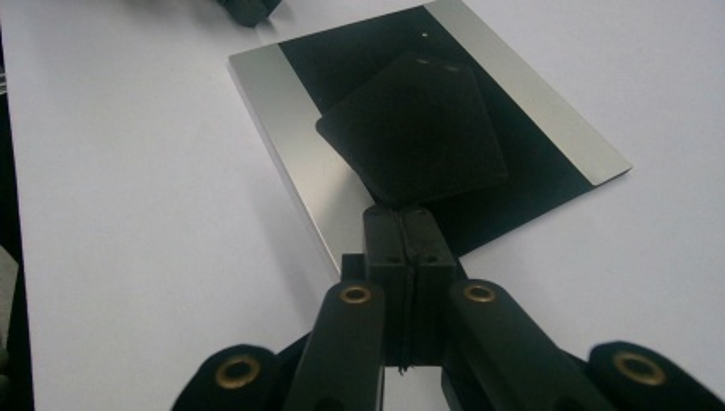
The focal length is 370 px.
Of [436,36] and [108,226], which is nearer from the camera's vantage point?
[108,226]

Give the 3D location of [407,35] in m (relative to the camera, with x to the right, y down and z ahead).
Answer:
(0.029, -0.107, 0.233)

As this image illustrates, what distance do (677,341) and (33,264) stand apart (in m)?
0.265

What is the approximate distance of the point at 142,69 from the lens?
20.5 centimetres

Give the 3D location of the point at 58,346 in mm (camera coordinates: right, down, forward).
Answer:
(-111, 52, 135)

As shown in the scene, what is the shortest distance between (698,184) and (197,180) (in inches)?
10.02

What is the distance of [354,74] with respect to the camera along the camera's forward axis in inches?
8.38

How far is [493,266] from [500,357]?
0.115m

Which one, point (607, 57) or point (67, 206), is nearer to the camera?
point (67, 206)

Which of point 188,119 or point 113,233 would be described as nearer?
point 113,233

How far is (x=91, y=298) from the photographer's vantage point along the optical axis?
0.144 m

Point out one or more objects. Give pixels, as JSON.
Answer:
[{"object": "thin black square sheet", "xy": [411, 129]}]

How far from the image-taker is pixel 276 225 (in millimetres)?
165

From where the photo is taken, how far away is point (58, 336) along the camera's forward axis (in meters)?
0.136

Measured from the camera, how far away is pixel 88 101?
0.624 feet

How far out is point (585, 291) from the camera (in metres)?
0.160

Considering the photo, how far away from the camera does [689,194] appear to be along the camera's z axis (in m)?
0.190
